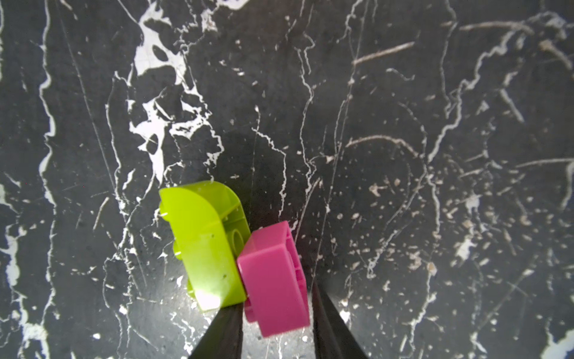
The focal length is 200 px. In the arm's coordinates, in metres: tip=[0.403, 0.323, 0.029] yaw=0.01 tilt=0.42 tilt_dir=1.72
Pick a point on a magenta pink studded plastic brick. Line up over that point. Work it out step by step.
Magenta pink studded plastic brick: at (270, 267)
Spot straight below the gripper: (280, 297)
Error right in the image ≈ -0.003 m
Error up in the image ≈ 0.024 m
Image right, in the arm's axes = (cos(yaw), sin(yaw)) = (cos(0.01), sin(0.01)) = (1.000, 0.010)
Image up, in the arm's axes = (-sin(yaw), cos(yaw)) = (-0.010, 1.000)
Move = error right × image right + error up × image up = -0.003 × (1.000, 0.010) + 0.024 × (-0.010, 1.000) = (-0.003, 0.024) m
New position = tip + move = (0.403, 0.323) + (-0.003, 0.024) = (0.400, 0.347) m
Distance to move = √((-0.003)² + 0.024²) = 0.024 m
Lined up before the move (within 0.02 m)? 0.024 ≥ 0.02, so no
